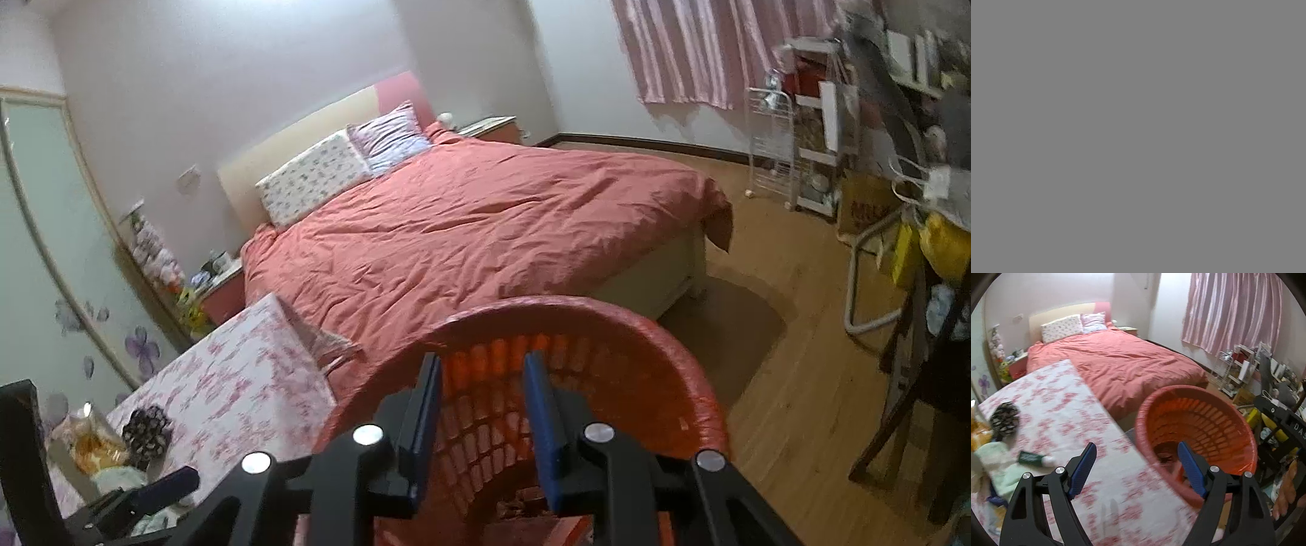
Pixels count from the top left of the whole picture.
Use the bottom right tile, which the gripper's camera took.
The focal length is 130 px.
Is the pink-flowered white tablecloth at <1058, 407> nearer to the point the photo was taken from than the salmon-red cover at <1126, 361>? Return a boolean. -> true
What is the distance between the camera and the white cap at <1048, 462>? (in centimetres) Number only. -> 13.4
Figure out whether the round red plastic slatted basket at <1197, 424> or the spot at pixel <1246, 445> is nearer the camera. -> spot at pixel <1246, 445>
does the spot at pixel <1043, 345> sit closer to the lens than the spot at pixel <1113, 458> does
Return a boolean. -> false
